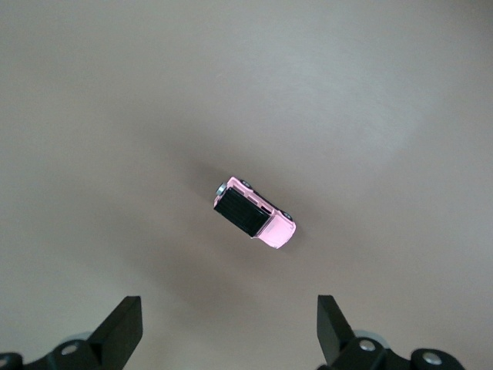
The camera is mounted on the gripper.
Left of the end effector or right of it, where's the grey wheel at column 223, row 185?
left
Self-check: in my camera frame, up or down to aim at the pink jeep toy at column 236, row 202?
up
